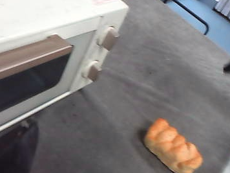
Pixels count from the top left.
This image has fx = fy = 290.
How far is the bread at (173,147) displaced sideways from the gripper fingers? right: 0.060 meters
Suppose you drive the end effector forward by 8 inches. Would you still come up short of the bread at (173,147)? yep
